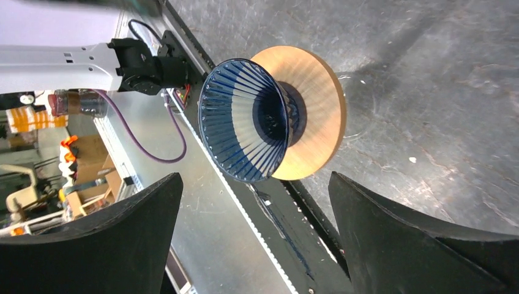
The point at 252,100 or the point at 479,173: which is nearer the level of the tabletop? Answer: point at 479,173
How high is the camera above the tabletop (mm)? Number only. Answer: 337
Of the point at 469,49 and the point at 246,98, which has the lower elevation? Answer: point at 469,49
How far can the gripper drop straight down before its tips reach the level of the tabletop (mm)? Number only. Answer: 232
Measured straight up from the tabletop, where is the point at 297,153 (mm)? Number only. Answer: 145
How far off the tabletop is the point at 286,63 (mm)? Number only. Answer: 145
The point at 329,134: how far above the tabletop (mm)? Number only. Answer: 145
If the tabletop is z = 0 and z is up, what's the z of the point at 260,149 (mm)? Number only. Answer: 159
